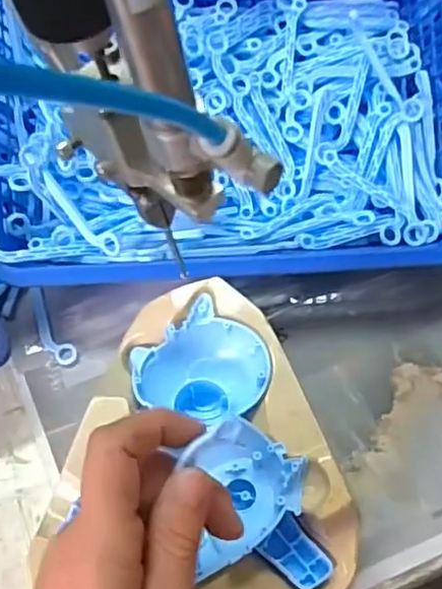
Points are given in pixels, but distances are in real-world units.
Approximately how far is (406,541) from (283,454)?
98 mm

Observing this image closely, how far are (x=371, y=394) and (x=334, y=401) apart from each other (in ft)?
0.073

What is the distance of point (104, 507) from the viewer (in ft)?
0.675

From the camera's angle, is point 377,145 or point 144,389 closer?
point 144,389

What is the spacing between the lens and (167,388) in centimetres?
34.6

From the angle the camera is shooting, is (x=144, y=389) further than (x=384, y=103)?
No

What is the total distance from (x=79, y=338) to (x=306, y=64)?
22.5 cm

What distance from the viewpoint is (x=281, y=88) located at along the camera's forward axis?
409mm

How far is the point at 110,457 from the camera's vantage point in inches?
8.32

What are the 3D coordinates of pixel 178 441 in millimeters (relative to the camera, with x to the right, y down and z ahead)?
(-16, 57, 232)

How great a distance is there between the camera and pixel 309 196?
0.406 metres

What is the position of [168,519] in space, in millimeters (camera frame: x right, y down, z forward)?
(-19, 82, 218)

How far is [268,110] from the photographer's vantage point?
0.405m

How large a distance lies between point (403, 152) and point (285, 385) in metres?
0.169

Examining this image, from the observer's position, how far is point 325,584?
0.959ft

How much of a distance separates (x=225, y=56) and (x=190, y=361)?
0.633ft

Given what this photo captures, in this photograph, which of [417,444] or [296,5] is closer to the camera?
[417,444]

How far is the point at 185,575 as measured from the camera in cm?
21.1

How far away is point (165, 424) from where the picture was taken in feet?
0.749

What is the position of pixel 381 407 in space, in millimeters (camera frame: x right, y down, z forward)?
(96, 69, 369)

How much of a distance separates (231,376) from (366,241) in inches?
4.95
